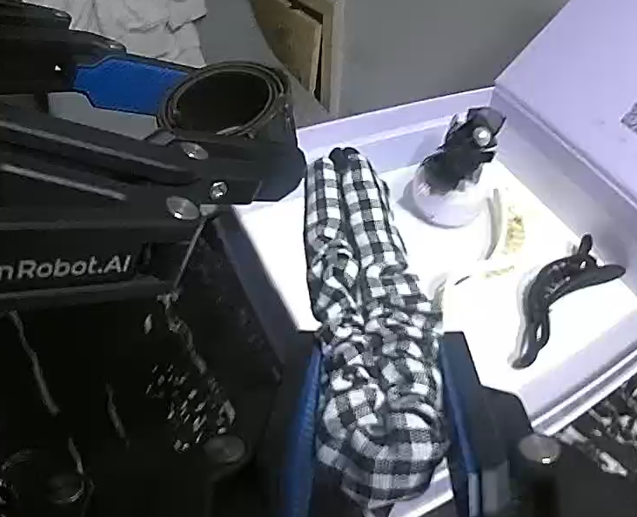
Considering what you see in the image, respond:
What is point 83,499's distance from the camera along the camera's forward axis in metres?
0.07

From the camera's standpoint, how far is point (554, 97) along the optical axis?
34.1 centimetres

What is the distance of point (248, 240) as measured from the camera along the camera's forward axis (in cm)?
27.6

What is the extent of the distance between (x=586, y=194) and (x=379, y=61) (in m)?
0.60

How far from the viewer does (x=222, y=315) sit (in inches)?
12.20

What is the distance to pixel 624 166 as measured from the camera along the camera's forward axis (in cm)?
29.8

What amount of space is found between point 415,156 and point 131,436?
0.903ft

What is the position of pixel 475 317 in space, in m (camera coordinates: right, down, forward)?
(0.092, 0.036, 0.305)

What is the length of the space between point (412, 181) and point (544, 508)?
0.995 feet

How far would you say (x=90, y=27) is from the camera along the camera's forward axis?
73.9cm

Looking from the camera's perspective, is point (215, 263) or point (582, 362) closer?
point (582, 362)

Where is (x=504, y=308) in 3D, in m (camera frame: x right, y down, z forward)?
(0.111, 0.032, 0.309)

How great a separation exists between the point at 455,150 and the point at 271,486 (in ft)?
0.90

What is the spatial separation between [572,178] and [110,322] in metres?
0.31

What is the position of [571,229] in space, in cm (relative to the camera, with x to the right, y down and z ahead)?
(17.8, -1.8, 34.9)

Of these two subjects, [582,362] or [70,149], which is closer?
[70,149]

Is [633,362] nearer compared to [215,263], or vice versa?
[633,362]

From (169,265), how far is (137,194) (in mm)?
15

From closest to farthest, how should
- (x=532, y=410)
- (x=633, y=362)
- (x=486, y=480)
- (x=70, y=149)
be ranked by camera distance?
(x=486, y=480), (x=70, y=149), (x=633, y=362), (x=532, y=410)

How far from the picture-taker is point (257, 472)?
0.08 metres

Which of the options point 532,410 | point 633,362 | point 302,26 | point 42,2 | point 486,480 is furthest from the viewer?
point 302,26

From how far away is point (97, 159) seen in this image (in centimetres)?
10.1

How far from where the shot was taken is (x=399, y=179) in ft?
1.26
